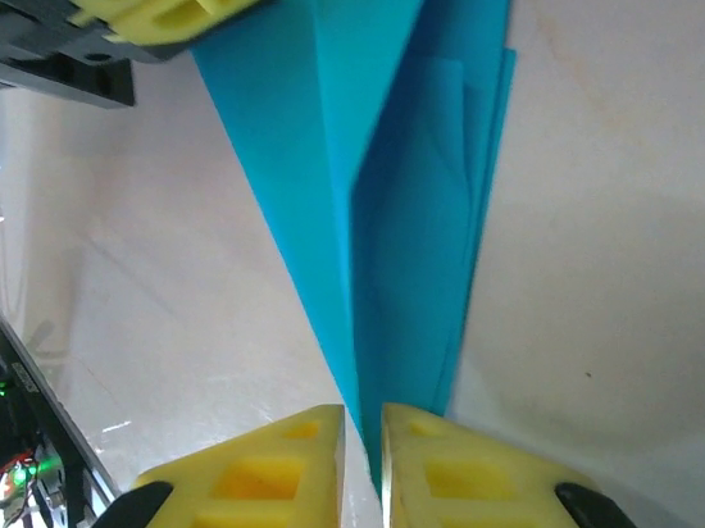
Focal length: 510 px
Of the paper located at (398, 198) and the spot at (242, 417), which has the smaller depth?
paper located at (398, 198)

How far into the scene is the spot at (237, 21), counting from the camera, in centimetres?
10.9

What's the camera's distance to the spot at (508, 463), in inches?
2.7

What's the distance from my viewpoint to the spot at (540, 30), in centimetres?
7.7

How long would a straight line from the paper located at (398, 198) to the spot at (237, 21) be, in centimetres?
5.4

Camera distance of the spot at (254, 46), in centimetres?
11.8

